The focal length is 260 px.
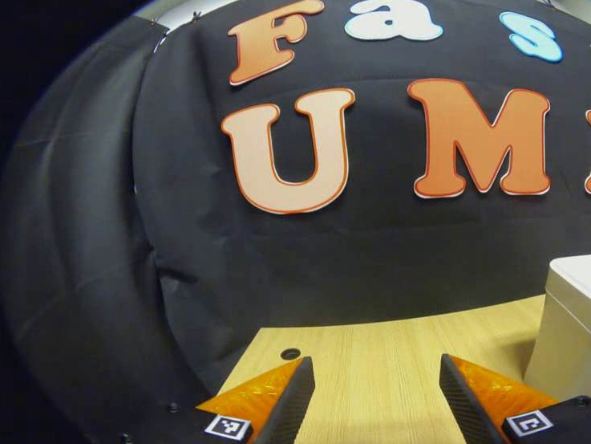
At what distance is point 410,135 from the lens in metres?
0.471

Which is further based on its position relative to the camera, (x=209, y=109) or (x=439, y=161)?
(x=209, y=109)

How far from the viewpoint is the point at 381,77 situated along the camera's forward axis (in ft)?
1.458

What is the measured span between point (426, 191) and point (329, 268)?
310 millimetres

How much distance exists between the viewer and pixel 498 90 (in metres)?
0.369

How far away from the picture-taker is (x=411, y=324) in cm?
59.3

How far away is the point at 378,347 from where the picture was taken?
540mm

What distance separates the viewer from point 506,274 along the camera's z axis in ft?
1.647

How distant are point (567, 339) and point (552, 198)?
1.519 feet

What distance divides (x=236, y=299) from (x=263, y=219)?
0.265m

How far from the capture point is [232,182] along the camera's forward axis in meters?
0.598

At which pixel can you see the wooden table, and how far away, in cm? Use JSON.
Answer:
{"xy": [382, 429], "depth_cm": 28.9}

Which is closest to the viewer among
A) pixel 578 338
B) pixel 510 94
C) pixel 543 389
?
pixel 578 338

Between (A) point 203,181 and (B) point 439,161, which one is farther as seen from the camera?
(A) point 203,181

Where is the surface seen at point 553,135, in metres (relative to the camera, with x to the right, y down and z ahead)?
(0.589, -0.282, 0.343)

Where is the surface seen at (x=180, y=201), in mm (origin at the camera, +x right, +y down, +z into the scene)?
(-277, -59, 564)

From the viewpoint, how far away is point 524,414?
3.5 centimetres

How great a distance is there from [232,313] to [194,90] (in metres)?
0.670
